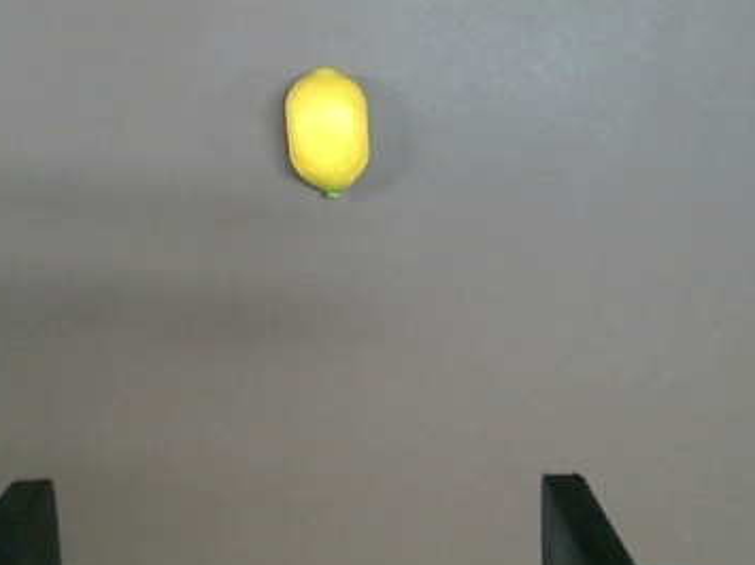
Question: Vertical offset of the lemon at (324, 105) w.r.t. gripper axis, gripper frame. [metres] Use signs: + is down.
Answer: -0.070

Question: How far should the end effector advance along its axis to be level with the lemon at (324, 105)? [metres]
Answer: 0.403

